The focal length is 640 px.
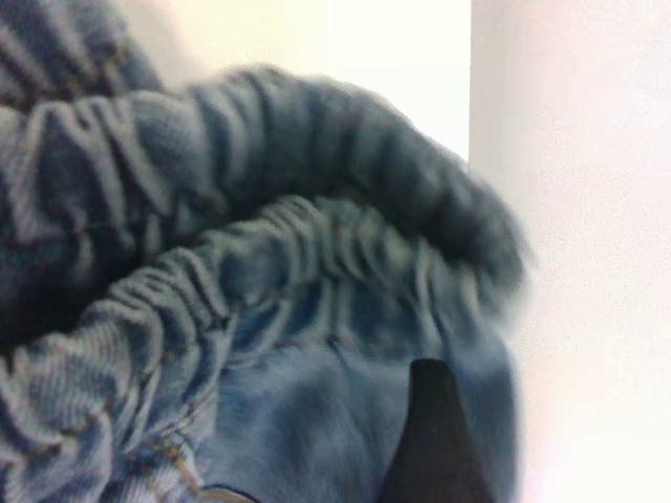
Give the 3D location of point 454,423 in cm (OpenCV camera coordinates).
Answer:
(1.7, 2.6, 10.0)

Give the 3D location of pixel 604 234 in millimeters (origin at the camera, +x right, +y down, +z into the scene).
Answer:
(124, -12, 306)

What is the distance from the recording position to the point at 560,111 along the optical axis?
0.938ft

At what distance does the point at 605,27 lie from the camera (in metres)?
0.279

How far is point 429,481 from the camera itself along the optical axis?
8.6 cm

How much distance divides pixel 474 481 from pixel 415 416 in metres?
0.018

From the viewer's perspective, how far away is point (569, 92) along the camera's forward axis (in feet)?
0.932

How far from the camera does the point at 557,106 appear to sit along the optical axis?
0.935ft

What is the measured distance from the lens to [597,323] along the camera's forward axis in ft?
1.051

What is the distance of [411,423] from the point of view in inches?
3.95

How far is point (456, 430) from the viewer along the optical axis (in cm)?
9.9

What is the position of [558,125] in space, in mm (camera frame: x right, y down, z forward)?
(96, -60, 288)

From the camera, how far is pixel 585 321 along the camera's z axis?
320mm
